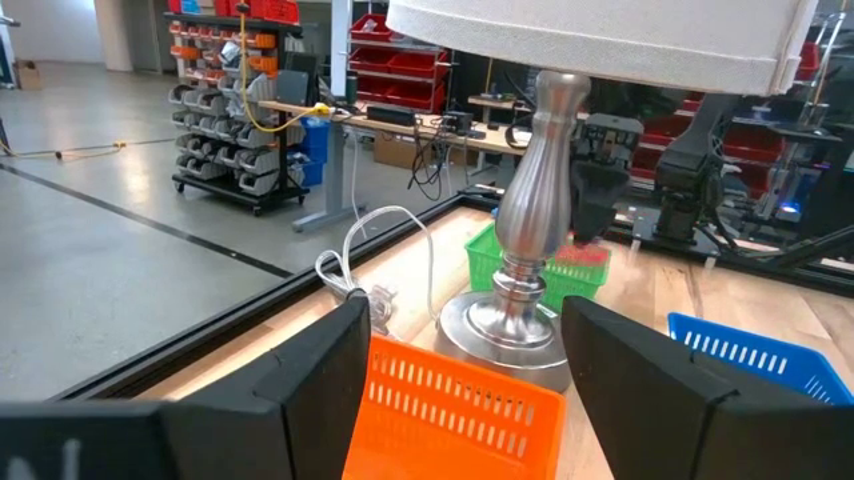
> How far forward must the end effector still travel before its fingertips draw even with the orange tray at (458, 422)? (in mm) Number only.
140
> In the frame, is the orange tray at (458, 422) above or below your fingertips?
Below
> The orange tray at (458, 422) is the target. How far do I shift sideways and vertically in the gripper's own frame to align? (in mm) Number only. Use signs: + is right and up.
+9, -160
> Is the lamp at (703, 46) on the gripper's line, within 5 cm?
No
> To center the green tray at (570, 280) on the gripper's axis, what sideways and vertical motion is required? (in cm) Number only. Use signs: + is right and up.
+13.1, -12.9
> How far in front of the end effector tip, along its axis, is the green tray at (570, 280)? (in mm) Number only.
304
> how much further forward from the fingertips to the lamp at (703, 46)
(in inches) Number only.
4.5
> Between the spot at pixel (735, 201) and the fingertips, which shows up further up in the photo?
The spot at pixel (735, 201)
